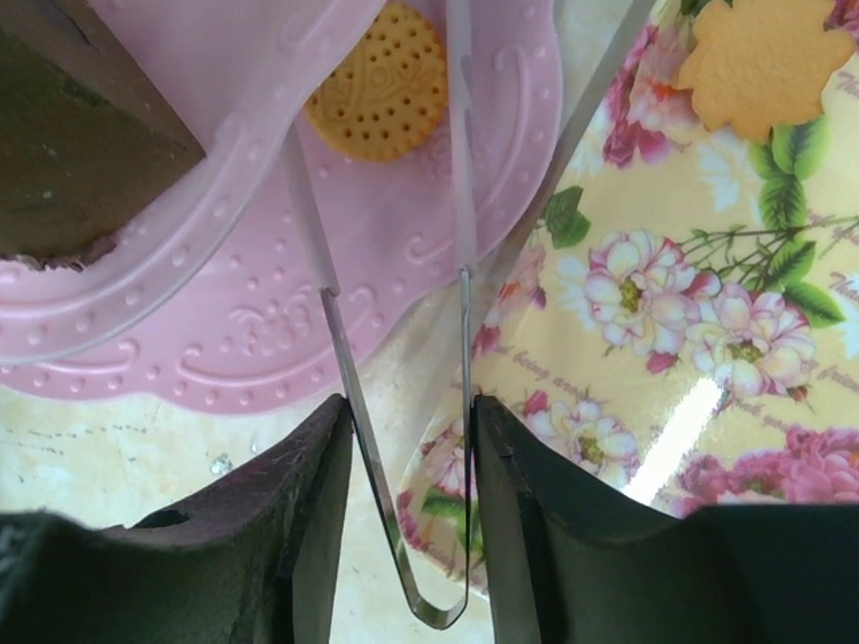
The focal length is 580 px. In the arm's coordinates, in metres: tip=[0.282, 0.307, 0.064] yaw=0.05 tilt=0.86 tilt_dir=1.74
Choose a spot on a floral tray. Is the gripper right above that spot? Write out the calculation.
Floral tray: pixel (737, 345)
Going straight down, the gripper lands at: (438, 385)
Gap right in the image: about 0.093 m
Gap up in the image: about 0.014 m
Image right, in the arm's axes = (cos(yaw), sin(yaw)) = (cos(0.05), sin(0.05)) = (0.999, 0.050)
Image up, in the arm's axes = (-sin(yaw), cos(yaw)) = (-0.050, 0.999)
Move = gap right * image right + gap up * image up = 0.093 * (0.999, 0.050) + 0.014 * (-0.050, 0.999) = (0.092, 0.019) m
Target = tip + move = (0.282, 0.307) + (0.092, 0.019) = (0.374, 0.326) m
Distance to move = sqrt(0.092^2 + 0.019^2) = 0.094 m
Lined up (within 0.02 m)? 0.094 >= 0.02, so no
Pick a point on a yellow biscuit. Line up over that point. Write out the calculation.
Yellow biscuit: pixel (377, 106)
Going straight down, the gripper lands at: (438, 385)
Gap right in the image: about -0.018 m
Gap up in the image: about 0.088 m
Image right, in the arm's axes = (cos(yaw), sin(yaw)) = (cos(0.05), sin(0.05)) = (0.999, 0.050)
Image up, in the arm's axes = (-sin(yaw), cos(yaw)) = (-0.050, 0.999)
Move = gap right * image right + gap up * image up = -0.018 * (0.999, 0.050) + 0.088 * (-0.050, 0.999) = (-0.022, 0.087) m
Target = tip + move = (0.282, 0.307) + (-0.022, 0.087) = (0.260, 0.394) m
Distance to move = sqrt((-0.022)^2 + 0.087^2) = 0.090 m
Lined up before moving (within 0.02 m)? 0.090 >= 0.02, so no
